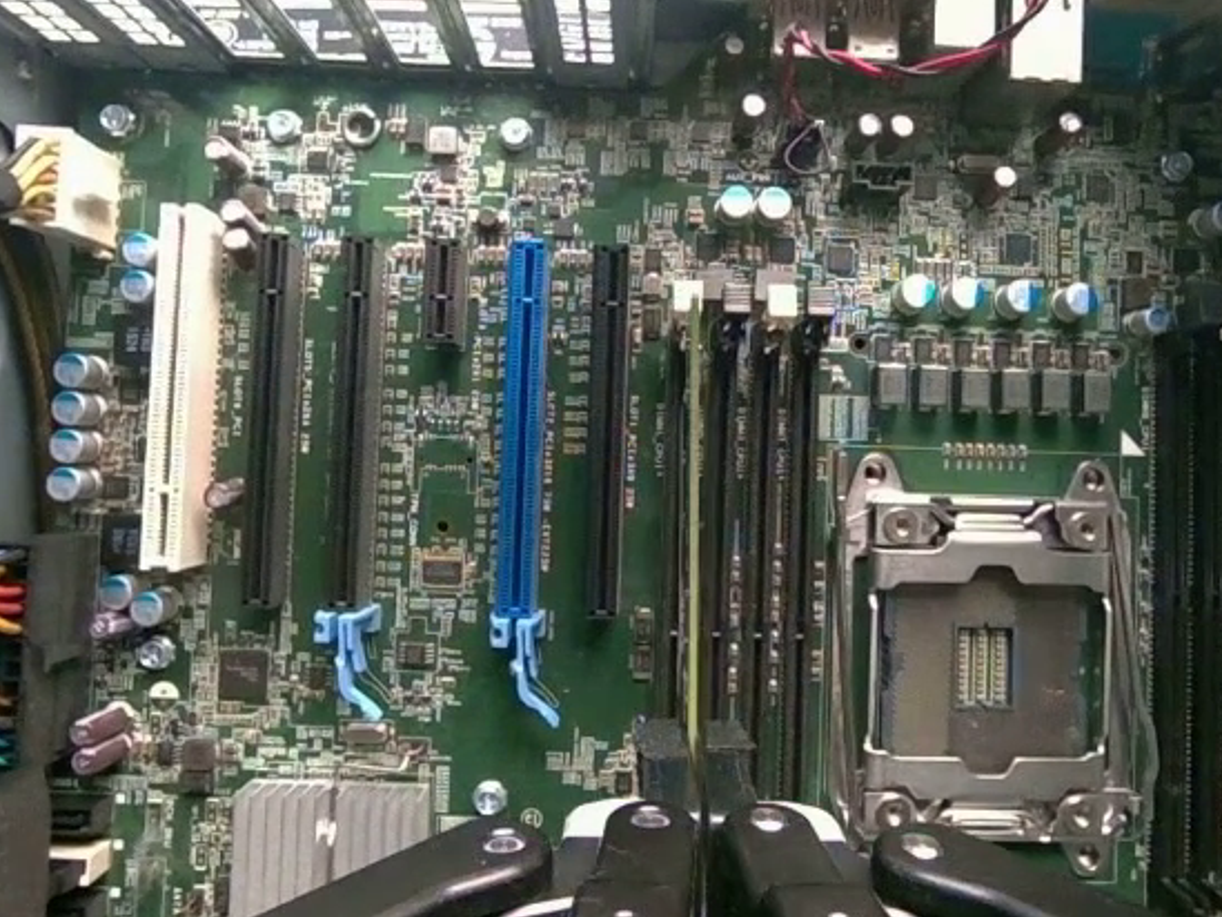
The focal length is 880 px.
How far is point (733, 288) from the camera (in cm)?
20.7
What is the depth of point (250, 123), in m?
0.22
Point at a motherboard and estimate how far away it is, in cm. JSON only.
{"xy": [519, 428], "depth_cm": 21.5}
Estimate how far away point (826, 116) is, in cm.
22.5
